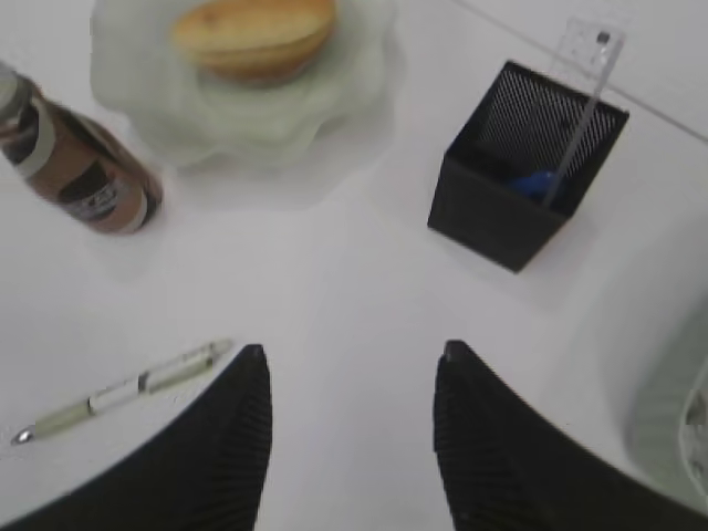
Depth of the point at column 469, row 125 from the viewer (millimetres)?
Roughly 293 millimetres.

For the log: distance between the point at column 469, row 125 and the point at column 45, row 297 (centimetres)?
~31 centimetres

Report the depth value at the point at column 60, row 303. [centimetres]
Depth: 38 centimetres.

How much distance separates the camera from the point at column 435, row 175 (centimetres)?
I'd say 40 centimetres.

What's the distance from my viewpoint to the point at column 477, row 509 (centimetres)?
The camera is 9 centimetres from the point at column 477, row 509.

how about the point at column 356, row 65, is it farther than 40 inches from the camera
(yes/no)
no

